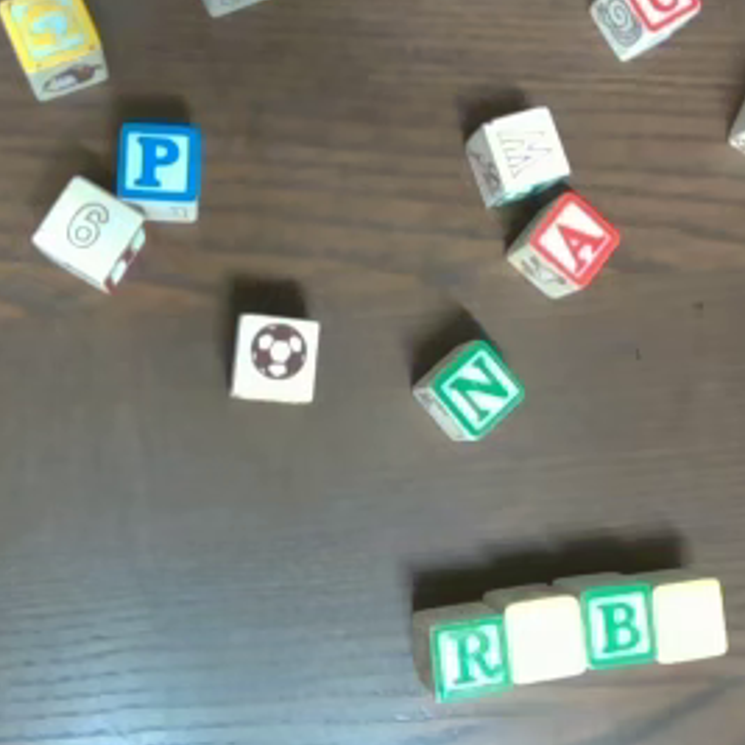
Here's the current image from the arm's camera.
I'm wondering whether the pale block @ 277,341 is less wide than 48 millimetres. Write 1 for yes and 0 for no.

1

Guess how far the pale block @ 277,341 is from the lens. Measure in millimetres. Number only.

340

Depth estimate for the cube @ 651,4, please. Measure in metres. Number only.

0.389

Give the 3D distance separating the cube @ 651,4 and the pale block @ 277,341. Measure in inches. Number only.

8.6

